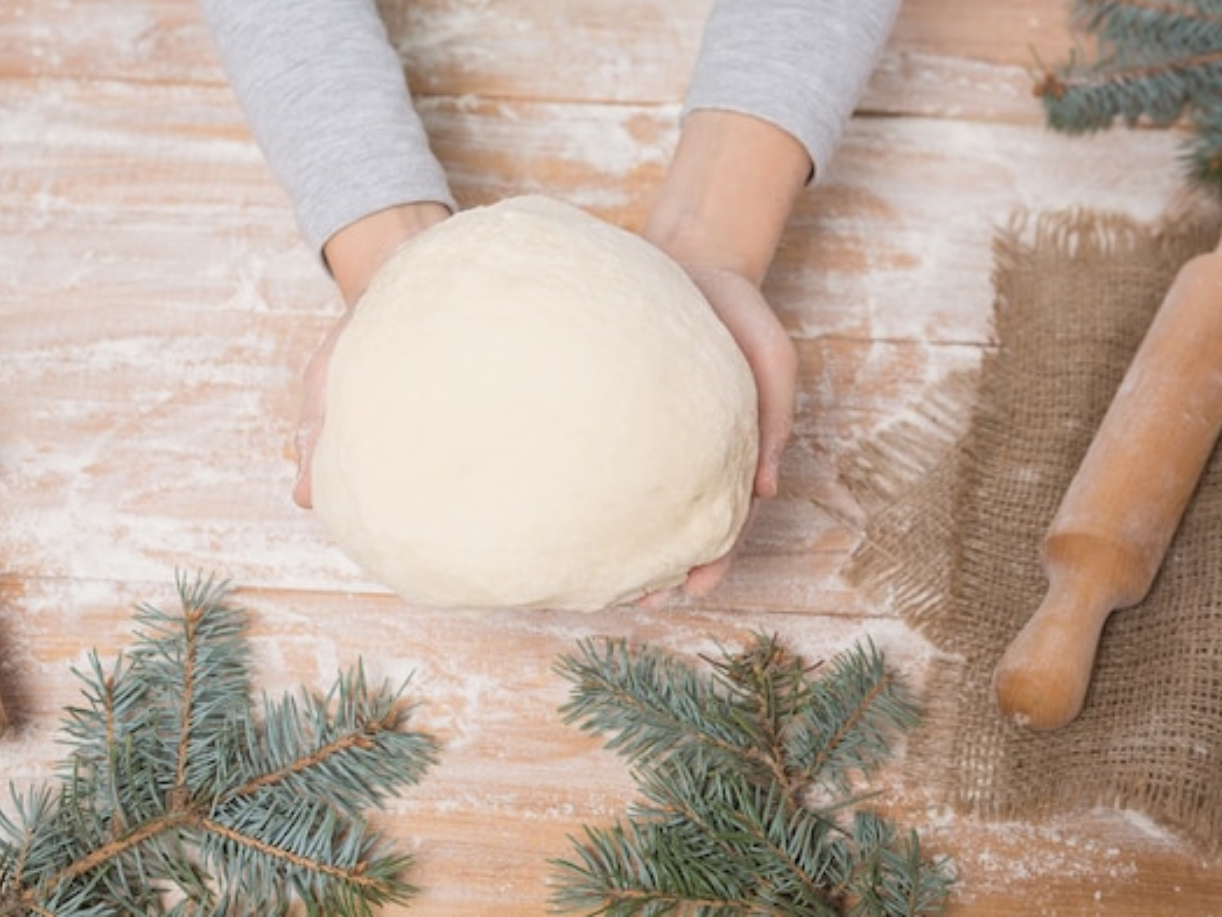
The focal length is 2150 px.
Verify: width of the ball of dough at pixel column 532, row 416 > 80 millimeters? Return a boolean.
true

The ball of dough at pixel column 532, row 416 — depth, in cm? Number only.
95.0

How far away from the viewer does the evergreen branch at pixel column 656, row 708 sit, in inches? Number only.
41.8

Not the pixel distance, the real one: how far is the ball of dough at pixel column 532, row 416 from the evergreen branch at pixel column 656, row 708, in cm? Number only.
19.2

